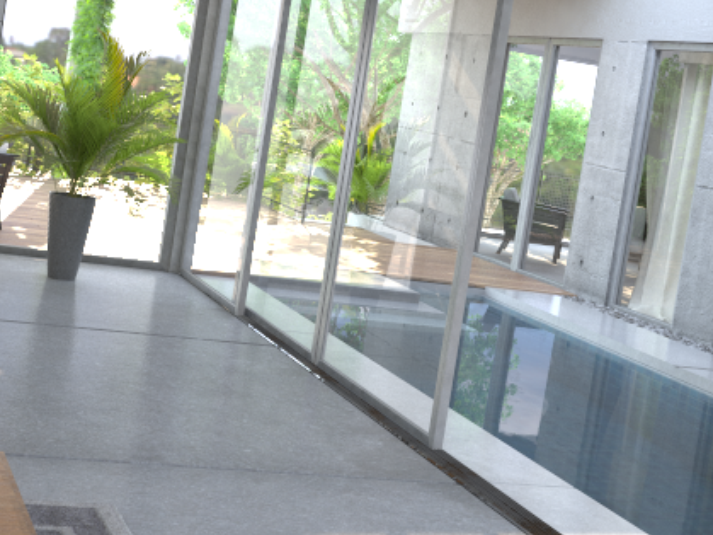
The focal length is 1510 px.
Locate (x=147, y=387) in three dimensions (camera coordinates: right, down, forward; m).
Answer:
(-1.05, 0.60, 7.58)

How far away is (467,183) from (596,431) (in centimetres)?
211

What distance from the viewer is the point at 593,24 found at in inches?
581

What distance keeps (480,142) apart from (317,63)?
267cm

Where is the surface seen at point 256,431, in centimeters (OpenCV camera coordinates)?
(-46, 75, 701)

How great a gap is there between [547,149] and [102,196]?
5.58m

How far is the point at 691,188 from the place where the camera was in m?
13.0

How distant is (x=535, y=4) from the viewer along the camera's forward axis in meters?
16.0

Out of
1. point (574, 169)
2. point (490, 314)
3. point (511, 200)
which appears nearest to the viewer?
point (490, 314)

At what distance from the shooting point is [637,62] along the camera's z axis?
13905mm

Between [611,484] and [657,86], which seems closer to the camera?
[611,484]

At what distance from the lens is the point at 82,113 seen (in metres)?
10.3

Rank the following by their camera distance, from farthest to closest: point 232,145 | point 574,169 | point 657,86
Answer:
point 574,169 > point 657,86 > point 232,145

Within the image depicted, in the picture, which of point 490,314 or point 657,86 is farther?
point 657,86

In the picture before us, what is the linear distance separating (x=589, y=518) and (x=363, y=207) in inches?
103

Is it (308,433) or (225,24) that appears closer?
(308,433)

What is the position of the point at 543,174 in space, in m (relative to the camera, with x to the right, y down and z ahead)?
(1.94, -0.96, 15.60)

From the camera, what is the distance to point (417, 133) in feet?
25.5

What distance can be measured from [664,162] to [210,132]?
4.33 metres

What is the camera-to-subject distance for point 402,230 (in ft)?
25.7

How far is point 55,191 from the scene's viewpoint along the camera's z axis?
35.2ft

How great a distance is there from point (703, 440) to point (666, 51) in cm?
565

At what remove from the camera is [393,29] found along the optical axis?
27.1 ft
